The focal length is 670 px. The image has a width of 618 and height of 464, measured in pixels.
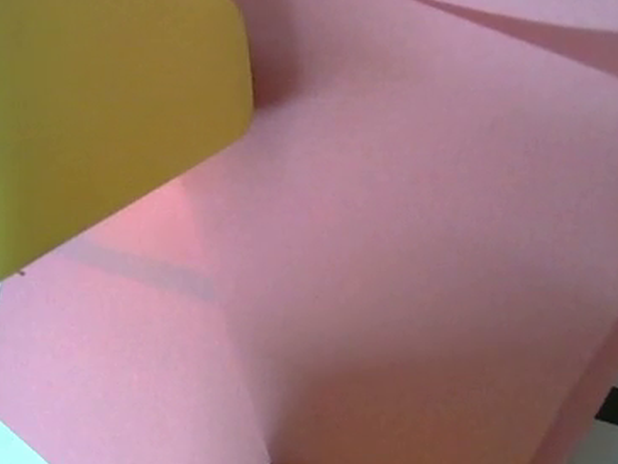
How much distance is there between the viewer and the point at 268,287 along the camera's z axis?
0.302ft

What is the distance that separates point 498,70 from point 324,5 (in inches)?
0.93

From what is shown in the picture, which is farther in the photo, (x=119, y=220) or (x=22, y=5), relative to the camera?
(x=119, y=220)

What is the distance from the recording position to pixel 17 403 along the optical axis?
11.9cm

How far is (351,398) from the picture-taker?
8.7cm

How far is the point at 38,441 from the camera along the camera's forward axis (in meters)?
0.118

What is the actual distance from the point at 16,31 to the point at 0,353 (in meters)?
0.088

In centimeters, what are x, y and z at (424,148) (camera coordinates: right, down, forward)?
(1.3, -1.0, 8.1)

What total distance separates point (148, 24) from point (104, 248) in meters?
0.053

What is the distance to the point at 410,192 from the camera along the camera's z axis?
8.2 centimetres

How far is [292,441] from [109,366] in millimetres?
35

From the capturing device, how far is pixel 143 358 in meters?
0.104

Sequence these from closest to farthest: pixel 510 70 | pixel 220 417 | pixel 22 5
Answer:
pixel 22 5
pixel 510 70
pixel 220 417

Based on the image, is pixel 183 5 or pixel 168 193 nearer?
pixel 183 5

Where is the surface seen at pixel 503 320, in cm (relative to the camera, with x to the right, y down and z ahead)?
(2.2, 1.0, 7.8)

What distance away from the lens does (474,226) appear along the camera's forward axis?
0.079 metres

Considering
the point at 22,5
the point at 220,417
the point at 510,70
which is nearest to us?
the point at 22,5

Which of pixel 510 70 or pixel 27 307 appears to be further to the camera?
pixel 27 307

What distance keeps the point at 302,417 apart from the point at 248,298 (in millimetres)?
18

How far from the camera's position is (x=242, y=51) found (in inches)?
2.89

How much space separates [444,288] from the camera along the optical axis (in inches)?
3.18

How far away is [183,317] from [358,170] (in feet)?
0.116

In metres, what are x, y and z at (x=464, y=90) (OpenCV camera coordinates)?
(0.018, -0.016, 0.078)
